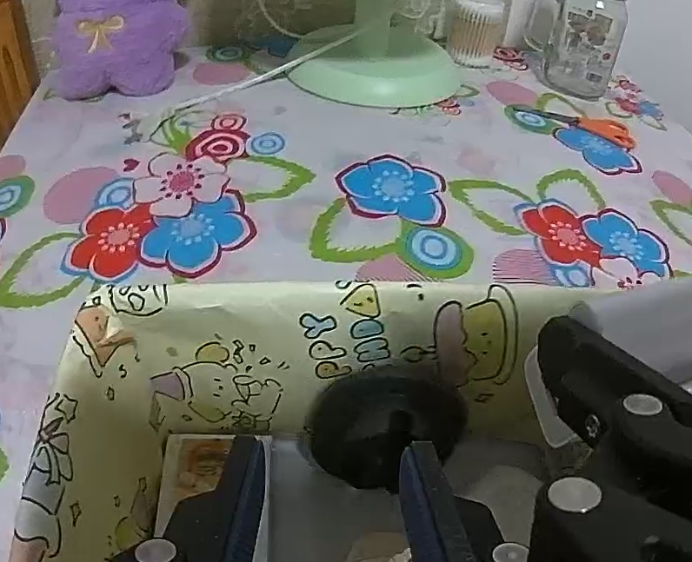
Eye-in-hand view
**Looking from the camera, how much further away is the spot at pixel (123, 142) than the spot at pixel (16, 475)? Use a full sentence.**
Compared with the spot at pixel (16, 475), the spot at pixel (123, 142) is farther from the lens by 7.7 inches.

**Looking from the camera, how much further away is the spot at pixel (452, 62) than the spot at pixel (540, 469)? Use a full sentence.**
Compared with the spot at pixel (540, 469), the spot at pixel (452, 62) is farther from the lens by 11.6 inches.

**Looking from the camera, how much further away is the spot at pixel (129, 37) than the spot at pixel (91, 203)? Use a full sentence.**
Compared with the spot at pixel (91, 203), the spot at pixel (129, 37) is farther from the lens by 2.9 inches.

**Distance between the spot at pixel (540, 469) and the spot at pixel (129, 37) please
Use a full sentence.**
The spot at pixel (129, 37) lies at a distance from the spot at pixel (540, 469) of about 18.1 inches.

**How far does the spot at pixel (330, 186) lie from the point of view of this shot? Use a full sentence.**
The camera's distance to the spot at pixel (330, 186) comes out to 14.5 inches.

